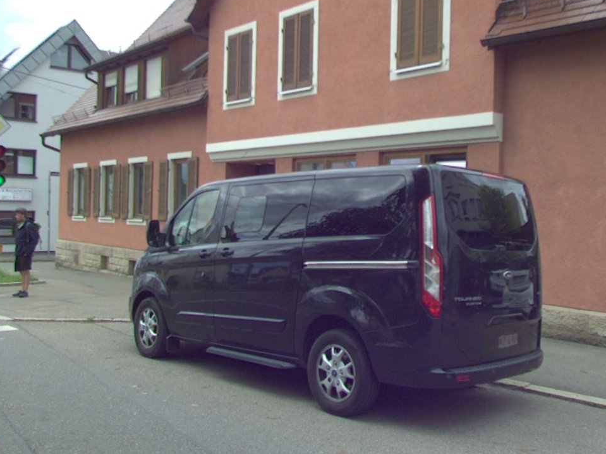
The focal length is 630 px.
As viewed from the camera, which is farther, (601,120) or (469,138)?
(469,138)

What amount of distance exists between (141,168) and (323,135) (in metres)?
9.05

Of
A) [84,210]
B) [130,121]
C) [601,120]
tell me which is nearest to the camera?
[601,120]

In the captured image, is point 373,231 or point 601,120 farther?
point 601,120

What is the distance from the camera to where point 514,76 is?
8686mm

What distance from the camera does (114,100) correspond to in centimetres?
1904

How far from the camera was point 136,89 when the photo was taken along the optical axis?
17.7m

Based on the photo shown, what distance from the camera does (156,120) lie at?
16521mm

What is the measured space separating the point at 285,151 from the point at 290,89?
118 cm

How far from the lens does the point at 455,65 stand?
361 inches

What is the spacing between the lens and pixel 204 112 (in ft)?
48.5

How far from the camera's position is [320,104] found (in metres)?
11.4

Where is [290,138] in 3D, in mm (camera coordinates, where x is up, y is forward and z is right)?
(1639, 11950, -222)

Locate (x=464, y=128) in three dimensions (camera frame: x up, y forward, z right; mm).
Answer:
(1397, 9112, 2355)

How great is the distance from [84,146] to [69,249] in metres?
3.33

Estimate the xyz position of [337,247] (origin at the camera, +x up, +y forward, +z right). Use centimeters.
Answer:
(-16, 505, 28)

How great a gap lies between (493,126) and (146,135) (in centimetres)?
1078

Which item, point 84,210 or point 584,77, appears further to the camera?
point 84,210

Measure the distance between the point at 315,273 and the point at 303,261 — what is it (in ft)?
0.70

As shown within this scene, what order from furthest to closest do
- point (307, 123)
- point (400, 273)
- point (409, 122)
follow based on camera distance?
1. point (307, 123)
2. point (409, 122)
3. point (400, 273)

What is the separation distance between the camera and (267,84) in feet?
41.2

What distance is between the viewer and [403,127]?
9.86 meters

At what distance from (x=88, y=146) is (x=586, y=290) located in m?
16.0
